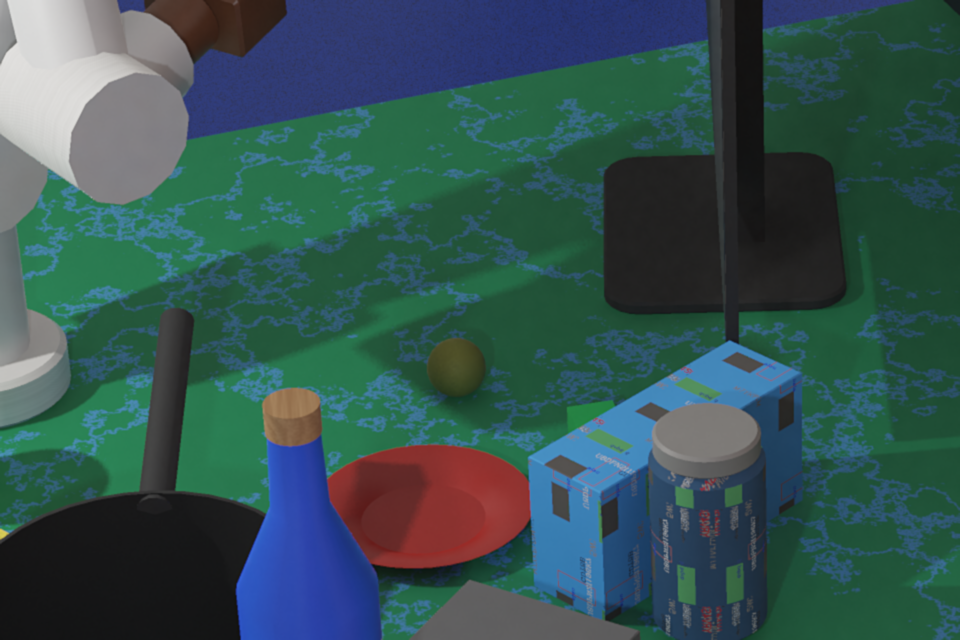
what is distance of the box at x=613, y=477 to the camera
The depth is 2.21 m.
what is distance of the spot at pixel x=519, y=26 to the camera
The depth is 4.44 m.
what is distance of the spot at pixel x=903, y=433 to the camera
The depth is 2.41 m.
